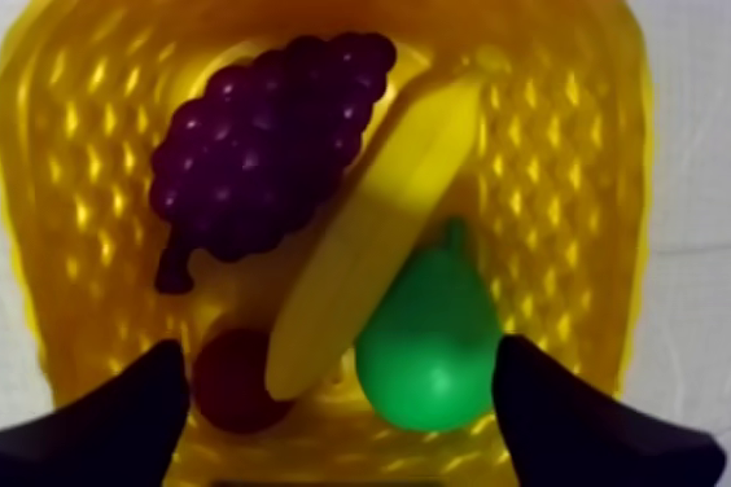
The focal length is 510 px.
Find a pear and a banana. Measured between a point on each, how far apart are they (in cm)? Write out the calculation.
Pear: at (429, 351), depth ~ 18.7 cm
Banana: at (364, 246), depth ~ 18.7 cm
Difference in the image plane ~ 4.7 cm
Depth difference = 18.7 - 18.7 = 0.0 cm
Total distance = sqrt(difference in the image plane**2 + depth difference**2) = sqrt(4.7**2 + 0.0**2) = 4.7 cm
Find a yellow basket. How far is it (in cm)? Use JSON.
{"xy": [39, 194], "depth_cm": 11.4}
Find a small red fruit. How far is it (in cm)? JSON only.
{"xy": [236, 384], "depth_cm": 19.9}
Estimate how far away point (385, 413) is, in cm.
19.8
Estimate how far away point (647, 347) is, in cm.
27.4
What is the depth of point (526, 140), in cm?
18.7
